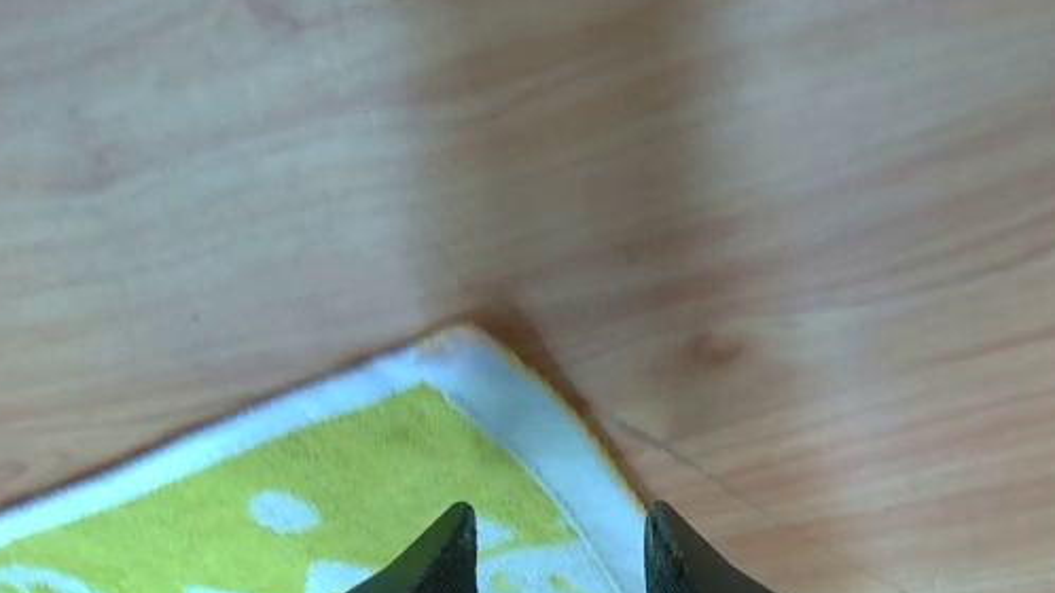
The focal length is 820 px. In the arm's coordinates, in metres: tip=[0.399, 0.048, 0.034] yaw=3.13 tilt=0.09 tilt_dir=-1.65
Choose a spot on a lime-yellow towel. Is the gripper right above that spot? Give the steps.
Lime-yellow towel: pixel (145, 572)
Where the gripper would land: (561, 469)
Offset right in the picture ≈ -0.095 m
Offset up in the picture ≈ -0.035 m
Picture right, in the arm's axes = (cos(yaw), sin(yaw)) = (cos(3.13), sin(3.13)) = (-1.000, 0.012)
Picture up, in the arm's axes = (-sin(yaw), cos(yaw)) = (-0.012, -1.000)
Move = offset right · picture right + offset up · picture up = -0.095 · (-1.000, 0.012) + (-0.035) · (-0.012, -1.000) = (0.095, 0.034) m
Target = tip + move = (0.399, 0.048) + (0.095, 0.034) = (0.494, 0.082) m
Distance to move = √(0.095² + 0.034²) = 0.101 m
Lined up (within 0.02 m)? 0.101 ≥ 0.02, so no
